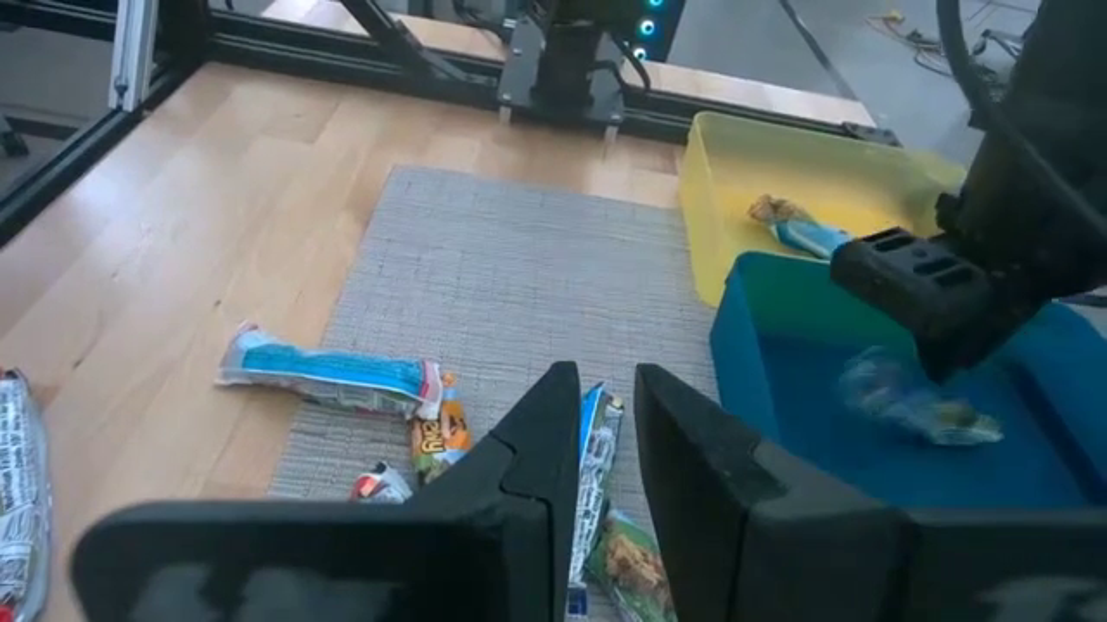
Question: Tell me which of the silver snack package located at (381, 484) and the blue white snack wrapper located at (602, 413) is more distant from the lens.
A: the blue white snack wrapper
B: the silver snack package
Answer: A

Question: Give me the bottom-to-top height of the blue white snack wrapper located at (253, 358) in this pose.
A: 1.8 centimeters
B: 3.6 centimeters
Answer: B

